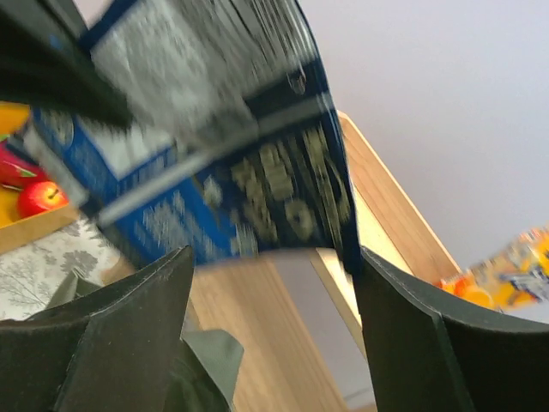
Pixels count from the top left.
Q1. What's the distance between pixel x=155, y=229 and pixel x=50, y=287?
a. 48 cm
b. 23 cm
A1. a.

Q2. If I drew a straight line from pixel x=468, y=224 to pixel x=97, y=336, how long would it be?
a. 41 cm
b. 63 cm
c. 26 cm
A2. b.

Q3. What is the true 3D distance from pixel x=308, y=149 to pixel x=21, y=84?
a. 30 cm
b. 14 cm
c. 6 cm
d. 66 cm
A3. b.

